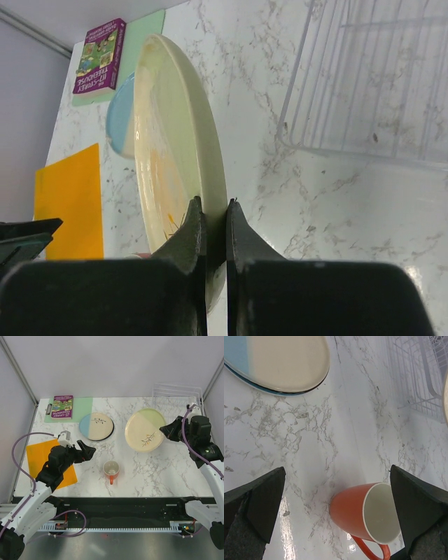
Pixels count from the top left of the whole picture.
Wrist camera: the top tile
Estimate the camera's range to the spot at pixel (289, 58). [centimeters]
45.6

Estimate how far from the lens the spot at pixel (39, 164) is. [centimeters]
81.1

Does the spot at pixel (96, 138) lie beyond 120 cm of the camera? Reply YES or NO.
NO

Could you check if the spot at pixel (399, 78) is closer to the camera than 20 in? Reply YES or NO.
YES

